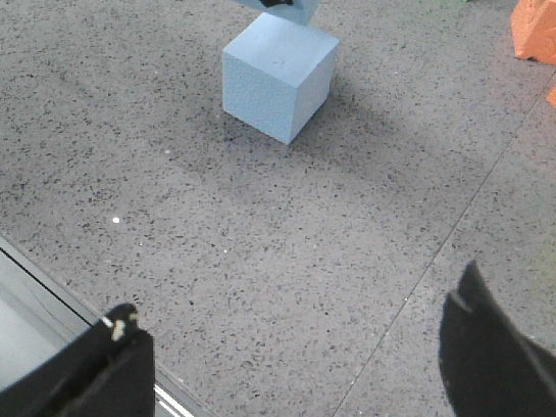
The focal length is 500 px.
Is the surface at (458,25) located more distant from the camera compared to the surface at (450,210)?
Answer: Yes.
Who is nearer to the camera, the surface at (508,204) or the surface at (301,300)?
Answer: surface at (301,300)
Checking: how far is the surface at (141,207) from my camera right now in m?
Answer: 0.333
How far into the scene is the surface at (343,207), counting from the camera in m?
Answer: 0.346
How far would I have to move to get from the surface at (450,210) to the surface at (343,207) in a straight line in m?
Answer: 0.076
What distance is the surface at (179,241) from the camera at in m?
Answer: 0.322
